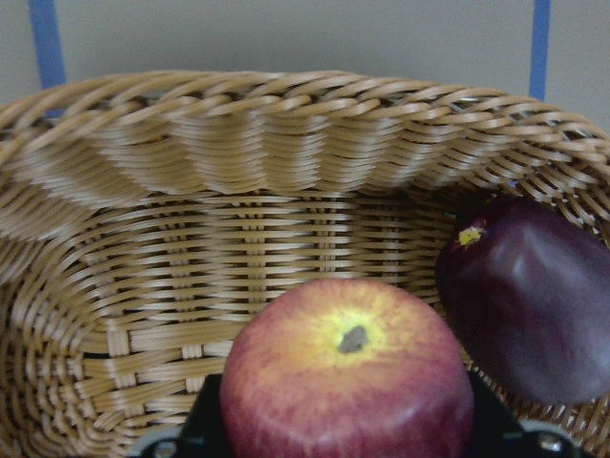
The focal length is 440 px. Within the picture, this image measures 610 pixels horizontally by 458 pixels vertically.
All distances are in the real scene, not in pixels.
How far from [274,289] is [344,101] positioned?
101mm

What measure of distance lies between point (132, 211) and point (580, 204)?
204 mm

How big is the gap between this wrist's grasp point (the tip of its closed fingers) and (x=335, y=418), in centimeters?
4.3

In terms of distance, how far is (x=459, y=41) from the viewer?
226 mm

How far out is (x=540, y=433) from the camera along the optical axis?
0.350ft

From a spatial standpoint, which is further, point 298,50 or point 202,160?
point 298,50

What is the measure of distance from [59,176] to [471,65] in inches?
7.87

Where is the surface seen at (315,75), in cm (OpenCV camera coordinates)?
(0.2, -5.1, 14.9)

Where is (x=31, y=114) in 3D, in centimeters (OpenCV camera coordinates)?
(-8.3, -3.3, 13.1)

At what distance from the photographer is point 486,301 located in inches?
7.34

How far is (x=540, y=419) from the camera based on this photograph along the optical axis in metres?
0.25

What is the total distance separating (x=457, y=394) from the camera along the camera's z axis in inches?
4.88

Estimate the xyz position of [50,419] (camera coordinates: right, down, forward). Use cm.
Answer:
(-12.0, 8.9, 20.2)

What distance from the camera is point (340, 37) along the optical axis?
0.21m

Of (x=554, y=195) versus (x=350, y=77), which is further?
(x=554, y=195)

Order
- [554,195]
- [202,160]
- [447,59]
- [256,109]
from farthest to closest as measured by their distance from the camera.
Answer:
[447,59], [554,195], [202,160], [256,109]

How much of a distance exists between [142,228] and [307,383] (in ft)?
0.37

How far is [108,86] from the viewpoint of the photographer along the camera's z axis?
134 mm

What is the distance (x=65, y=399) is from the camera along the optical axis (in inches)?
7.86

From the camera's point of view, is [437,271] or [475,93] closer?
[475,93]

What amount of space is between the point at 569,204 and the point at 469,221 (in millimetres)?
46

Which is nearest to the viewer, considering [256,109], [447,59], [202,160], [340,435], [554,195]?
[340,435]

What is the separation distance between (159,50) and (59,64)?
1.62 inches

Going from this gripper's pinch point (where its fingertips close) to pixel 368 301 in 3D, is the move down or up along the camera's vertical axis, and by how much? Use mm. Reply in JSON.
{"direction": "up", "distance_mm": 35}

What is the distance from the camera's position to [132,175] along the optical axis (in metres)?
0.17

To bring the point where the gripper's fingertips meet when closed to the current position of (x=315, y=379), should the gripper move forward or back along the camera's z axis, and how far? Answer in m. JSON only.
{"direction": "back", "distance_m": 0.035}

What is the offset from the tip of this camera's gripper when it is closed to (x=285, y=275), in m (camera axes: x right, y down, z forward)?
(-0.023, -0.036, 0.055)
